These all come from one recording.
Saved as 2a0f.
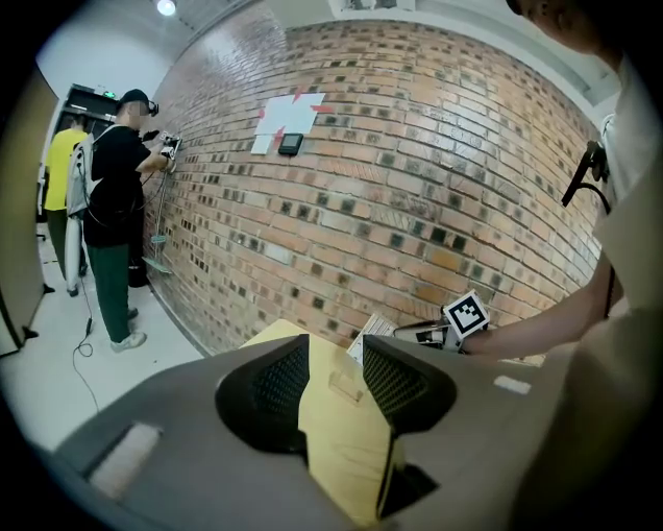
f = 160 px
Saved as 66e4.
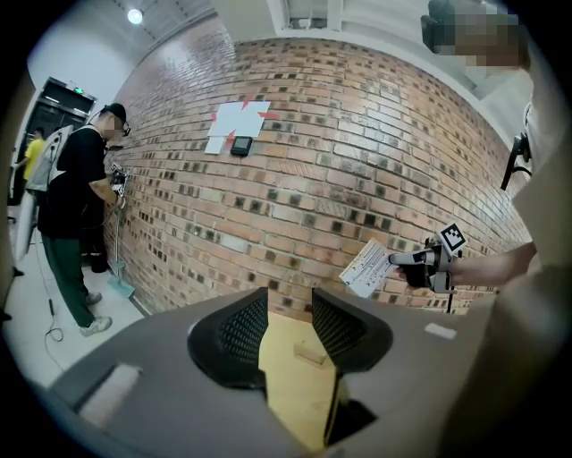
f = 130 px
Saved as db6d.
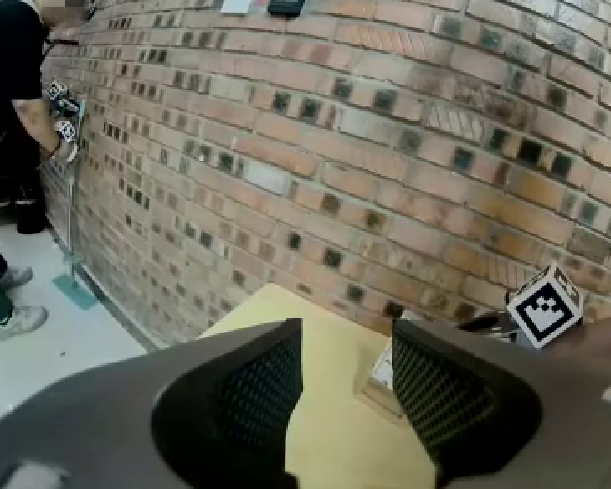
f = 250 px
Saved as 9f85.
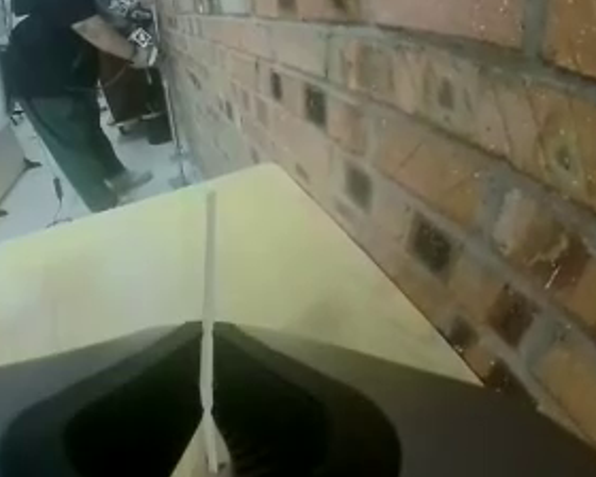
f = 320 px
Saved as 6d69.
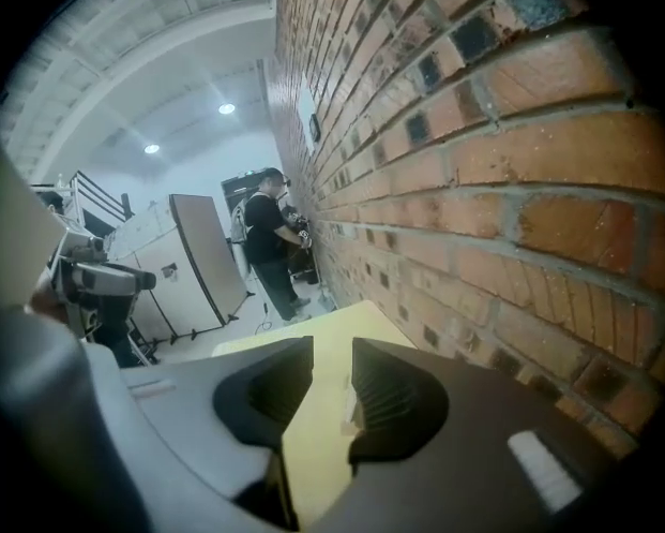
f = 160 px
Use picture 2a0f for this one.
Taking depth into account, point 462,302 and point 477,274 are 299 mm apart.
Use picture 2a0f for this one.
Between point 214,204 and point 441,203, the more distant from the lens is point 214,204.
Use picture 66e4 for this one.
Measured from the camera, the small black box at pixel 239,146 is 524 mm away.
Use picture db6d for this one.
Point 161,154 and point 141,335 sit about 904 mm from each other.
